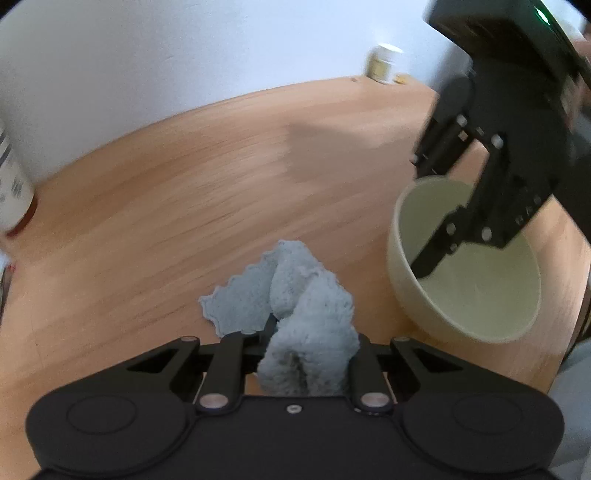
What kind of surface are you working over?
A light wooden tabletop

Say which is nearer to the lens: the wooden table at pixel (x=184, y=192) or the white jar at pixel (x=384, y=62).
the wooden table

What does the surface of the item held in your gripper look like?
It looks soft and fuzzy, with a wavy, scalloped edge.

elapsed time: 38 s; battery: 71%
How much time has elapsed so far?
38 seconds

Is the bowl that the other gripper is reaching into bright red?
No, it's pale green.

